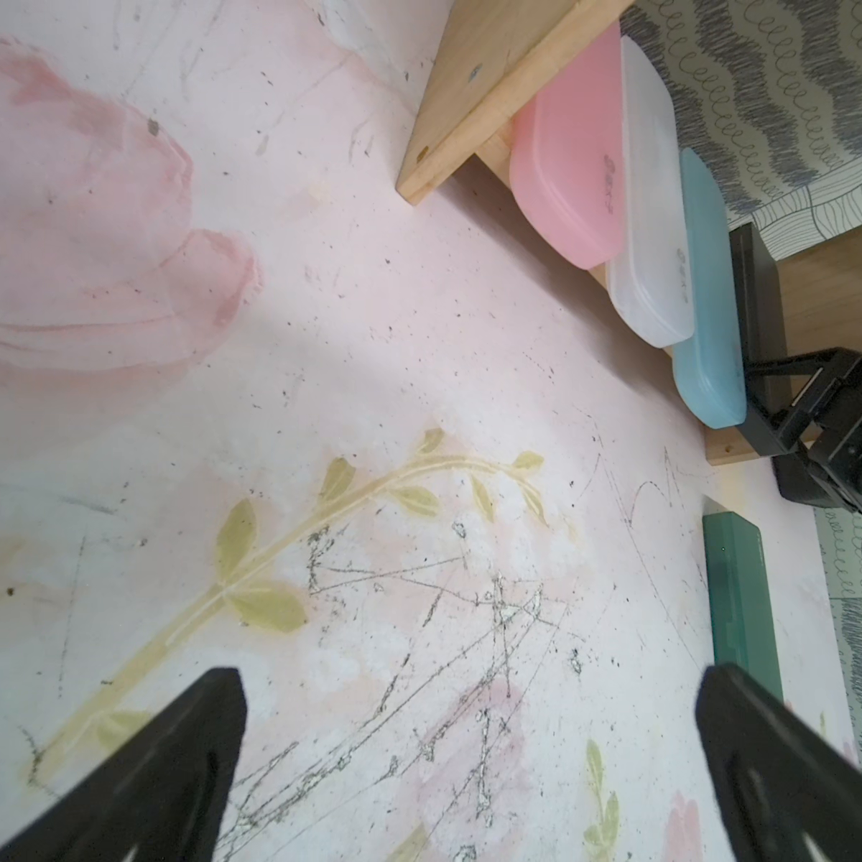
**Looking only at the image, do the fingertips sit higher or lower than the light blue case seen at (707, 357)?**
Lower.

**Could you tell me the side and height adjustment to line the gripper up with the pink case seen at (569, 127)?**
Right: 5.0 cm / up: 10.1 cm.

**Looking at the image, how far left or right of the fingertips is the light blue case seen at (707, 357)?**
Right: 15.2 cm.

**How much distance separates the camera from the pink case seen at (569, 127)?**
24.6 cm.

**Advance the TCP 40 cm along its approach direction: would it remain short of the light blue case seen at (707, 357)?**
No.

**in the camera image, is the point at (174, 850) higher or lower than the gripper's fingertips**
Lower.

